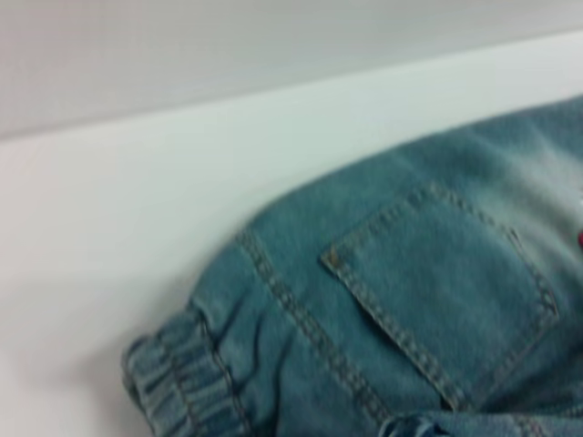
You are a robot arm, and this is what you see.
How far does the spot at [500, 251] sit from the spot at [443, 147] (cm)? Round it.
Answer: About 9 cm
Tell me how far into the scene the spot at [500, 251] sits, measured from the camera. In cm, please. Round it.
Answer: About 37 cm
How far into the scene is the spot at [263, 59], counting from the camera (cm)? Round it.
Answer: About 37 cm
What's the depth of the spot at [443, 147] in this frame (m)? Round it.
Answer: About 0.40 m
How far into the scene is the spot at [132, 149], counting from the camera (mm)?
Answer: About 336 mm
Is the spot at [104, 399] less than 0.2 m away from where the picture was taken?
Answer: No
